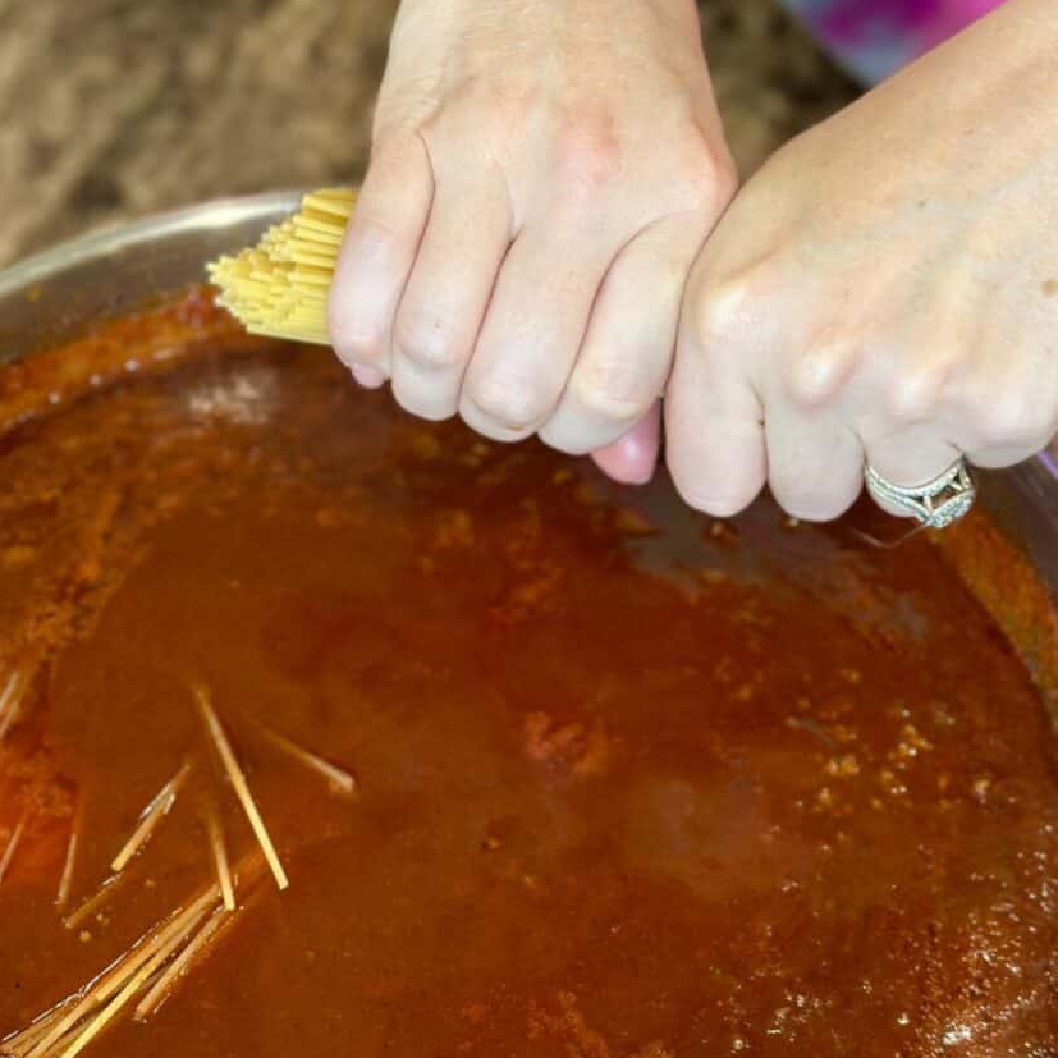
The diamond ring — depth in inches? Answer in JSON.
Answer:
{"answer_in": 19.1}
